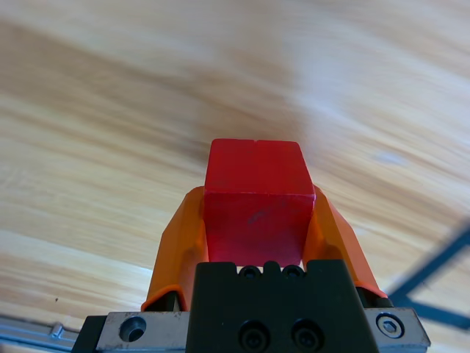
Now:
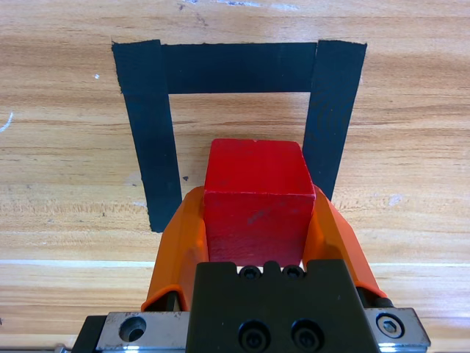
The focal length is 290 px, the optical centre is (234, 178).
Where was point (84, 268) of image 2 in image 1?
hidden
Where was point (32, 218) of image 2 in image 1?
hidden
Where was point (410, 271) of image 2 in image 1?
out of view
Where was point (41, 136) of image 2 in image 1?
[372, 241]
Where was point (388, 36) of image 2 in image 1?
out of view
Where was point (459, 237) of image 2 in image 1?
out of view
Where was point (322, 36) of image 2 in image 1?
out of view
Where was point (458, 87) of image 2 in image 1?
out of view
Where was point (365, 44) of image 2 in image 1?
out of view
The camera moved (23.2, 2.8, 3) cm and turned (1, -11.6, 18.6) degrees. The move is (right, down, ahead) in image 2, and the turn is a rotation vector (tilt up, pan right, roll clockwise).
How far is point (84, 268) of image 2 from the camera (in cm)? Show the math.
In image 1: hidden, so can't triangulate
Depth ~ 19.2 cm
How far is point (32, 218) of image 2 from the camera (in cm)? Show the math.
In image 1: hidden, so can't triangulate
Depth ~ 16.8 cm
